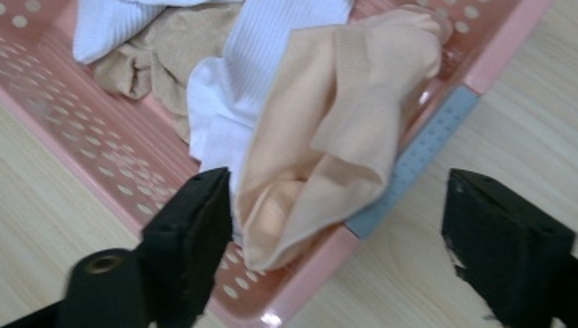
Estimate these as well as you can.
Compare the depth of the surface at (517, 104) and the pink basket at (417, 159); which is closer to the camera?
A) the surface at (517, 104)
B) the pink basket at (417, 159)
B
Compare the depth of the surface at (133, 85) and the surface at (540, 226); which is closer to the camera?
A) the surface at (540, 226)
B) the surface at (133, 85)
A
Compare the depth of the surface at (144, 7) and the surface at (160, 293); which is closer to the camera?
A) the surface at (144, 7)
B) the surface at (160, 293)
B
